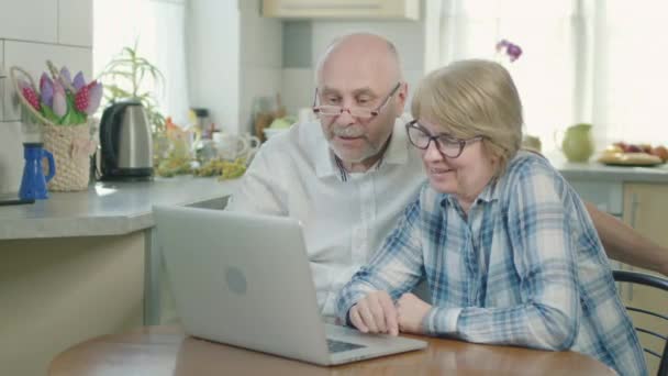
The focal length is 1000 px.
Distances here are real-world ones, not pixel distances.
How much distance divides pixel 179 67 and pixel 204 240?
277 cm

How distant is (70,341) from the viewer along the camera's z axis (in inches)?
89.7

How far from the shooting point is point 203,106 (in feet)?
14.0

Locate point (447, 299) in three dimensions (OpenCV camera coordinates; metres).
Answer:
(0.21, 0.20, 1.83)

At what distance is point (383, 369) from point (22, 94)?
1.47 m

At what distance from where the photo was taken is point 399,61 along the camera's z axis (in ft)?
6.93

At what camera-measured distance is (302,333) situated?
142cm

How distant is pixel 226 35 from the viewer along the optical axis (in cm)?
421

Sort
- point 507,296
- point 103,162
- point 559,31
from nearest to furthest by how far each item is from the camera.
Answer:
point 507,296 < point 103,162 < point 559,31

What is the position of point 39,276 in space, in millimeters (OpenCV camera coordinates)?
(-658, 197, 2221)

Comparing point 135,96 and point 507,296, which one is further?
point 135,96

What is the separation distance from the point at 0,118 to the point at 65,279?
51 cm

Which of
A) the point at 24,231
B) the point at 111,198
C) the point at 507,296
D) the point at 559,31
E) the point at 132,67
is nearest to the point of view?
the point at 507,296

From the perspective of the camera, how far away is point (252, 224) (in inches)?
55.7

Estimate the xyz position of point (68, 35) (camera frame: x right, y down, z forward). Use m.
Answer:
(-0.74, -0.43, 2.78)

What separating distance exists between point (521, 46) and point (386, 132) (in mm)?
2627

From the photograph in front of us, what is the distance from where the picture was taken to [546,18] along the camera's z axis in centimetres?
449

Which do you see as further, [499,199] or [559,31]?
[559,31]

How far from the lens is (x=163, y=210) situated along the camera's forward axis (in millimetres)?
1575

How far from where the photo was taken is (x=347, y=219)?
2.19m

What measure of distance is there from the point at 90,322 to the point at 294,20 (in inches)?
105

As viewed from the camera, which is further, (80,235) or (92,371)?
(80,235)

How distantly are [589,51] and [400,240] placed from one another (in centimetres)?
285
